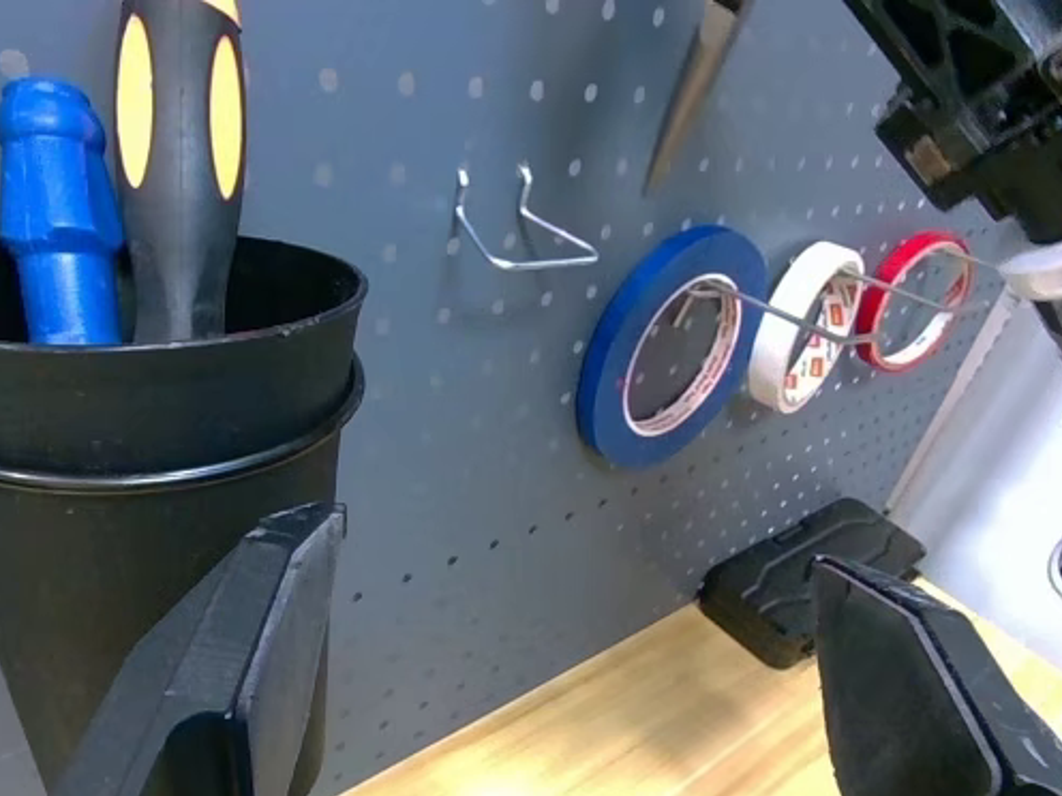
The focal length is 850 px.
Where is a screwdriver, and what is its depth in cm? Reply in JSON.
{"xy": [178, 73], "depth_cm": 16.3}
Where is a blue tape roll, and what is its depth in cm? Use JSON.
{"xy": [707, 255], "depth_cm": 36.4}
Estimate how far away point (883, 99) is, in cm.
42.1
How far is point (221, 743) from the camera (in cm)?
8.2
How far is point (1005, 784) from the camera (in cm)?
7.9
